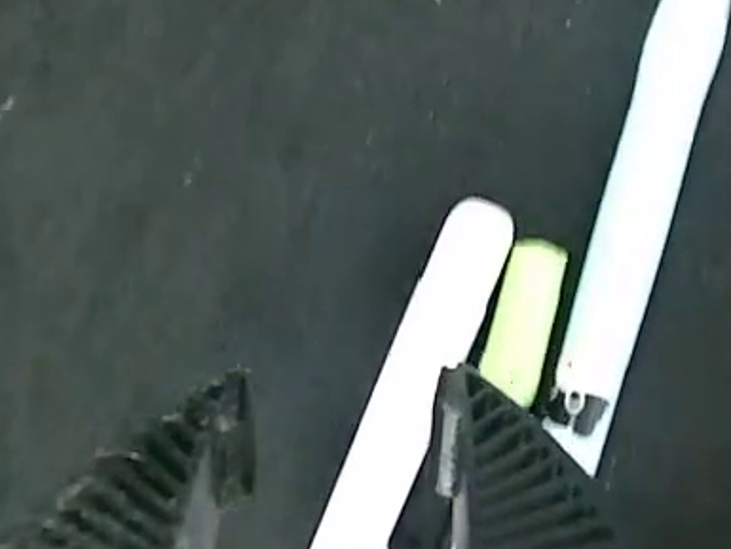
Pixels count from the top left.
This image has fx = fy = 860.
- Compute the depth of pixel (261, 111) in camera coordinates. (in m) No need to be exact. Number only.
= 0.14
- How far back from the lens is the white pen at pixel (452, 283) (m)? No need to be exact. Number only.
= 0.14
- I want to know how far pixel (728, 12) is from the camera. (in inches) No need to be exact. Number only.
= 5
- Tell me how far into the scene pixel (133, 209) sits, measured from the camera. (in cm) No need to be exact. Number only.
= 14
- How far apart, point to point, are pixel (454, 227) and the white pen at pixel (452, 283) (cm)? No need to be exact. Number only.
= 1
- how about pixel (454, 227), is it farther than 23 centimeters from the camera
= No
